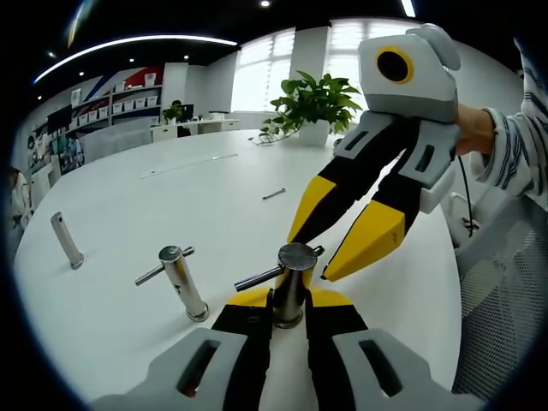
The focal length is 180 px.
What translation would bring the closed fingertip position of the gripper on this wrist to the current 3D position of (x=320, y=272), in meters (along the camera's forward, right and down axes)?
(0.045, 0.029, 0.000)

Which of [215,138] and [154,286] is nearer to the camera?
[154,286]

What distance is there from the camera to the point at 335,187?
0.350 ft

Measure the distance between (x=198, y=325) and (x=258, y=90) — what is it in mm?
3753

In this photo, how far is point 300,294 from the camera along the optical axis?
3.67 inches

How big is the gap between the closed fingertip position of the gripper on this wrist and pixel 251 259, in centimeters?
6.3

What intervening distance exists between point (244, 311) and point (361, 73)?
170 mm

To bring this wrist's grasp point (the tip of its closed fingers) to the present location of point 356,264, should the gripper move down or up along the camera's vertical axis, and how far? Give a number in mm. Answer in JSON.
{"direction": "up", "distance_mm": 32}

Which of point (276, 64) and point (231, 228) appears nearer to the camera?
point (231, 228)

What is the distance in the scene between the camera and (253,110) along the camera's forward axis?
317.9cm

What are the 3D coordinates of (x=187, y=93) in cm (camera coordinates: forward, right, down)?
(365.2, -266.2, -313.8)

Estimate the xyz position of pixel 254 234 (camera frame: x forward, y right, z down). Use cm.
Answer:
(20.1, -3.4, 2.8)

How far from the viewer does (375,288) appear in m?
0.144

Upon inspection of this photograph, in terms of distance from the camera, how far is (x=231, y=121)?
9.237 ft

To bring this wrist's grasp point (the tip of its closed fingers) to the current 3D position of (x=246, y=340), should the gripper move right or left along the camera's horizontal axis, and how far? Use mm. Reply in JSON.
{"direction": "left", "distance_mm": 18}

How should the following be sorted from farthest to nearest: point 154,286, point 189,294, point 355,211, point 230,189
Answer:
1. point 230,189
2. point 355,211
3. point 154,286
4. point 189,294

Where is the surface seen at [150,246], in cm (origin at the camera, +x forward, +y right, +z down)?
(15.6, -14.8, 4.0)

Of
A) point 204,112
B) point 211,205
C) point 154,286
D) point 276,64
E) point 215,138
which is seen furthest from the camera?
point 204,112

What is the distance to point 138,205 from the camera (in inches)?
8.68

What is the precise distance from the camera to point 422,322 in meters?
0.105

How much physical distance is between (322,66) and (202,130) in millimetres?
2532

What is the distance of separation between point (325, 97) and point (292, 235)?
2.251ft

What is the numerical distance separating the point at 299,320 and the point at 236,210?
0.170 meters

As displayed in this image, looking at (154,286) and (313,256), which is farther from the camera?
(154,286)

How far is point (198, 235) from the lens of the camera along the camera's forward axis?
0.185m

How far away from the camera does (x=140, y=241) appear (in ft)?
0.522

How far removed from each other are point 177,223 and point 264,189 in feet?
0.510
